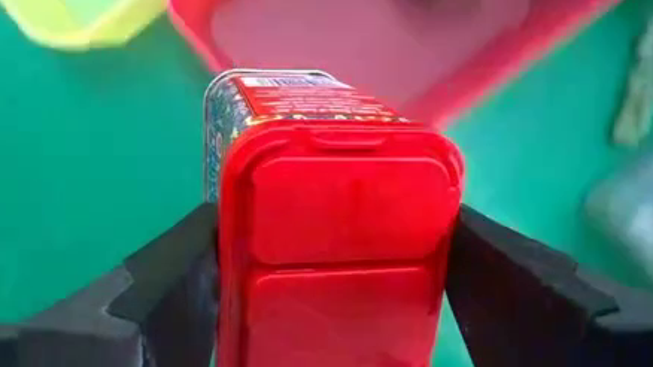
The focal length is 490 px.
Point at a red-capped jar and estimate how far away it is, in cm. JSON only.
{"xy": [334, 176], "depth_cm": 8.3}
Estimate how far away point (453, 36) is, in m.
0.284
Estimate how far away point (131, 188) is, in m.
0.288
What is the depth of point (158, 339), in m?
0.066
